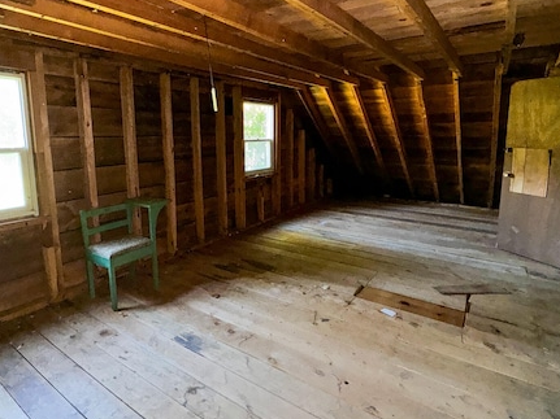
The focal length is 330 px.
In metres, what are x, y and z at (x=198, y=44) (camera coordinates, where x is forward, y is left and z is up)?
(2.63, 0.70, 1.40)

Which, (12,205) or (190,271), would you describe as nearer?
(12,205)

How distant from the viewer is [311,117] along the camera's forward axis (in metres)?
5.50

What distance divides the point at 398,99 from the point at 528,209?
2057 mm

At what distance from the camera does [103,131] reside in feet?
9.41

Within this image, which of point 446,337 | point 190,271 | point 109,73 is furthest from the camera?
point 190,271

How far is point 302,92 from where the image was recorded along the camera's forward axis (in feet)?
16.5

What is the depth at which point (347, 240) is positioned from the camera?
4.22 m

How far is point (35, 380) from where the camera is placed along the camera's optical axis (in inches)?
74.0

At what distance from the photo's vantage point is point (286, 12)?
82.9 inches

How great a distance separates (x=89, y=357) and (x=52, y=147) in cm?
162

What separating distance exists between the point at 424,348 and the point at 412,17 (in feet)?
6.66

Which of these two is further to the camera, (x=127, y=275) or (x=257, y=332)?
(x=127, y=275)

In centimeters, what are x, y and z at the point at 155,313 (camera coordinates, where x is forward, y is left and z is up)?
(258, 96, -78)

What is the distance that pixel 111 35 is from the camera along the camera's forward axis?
7.27 feet

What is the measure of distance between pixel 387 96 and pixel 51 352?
4446 millimetres

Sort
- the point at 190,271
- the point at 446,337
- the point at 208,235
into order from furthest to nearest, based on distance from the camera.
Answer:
the point at 208,235, the point at 190,271, the point at 446,337

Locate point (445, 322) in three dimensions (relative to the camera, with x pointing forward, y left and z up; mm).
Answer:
(2462, -1151, -775)

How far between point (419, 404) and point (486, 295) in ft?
4.92

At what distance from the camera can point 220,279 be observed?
124 inches

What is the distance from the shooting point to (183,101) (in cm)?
352

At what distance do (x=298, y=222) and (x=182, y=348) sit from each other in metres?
3.11

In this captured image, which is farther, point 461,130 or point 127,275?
point 461,130
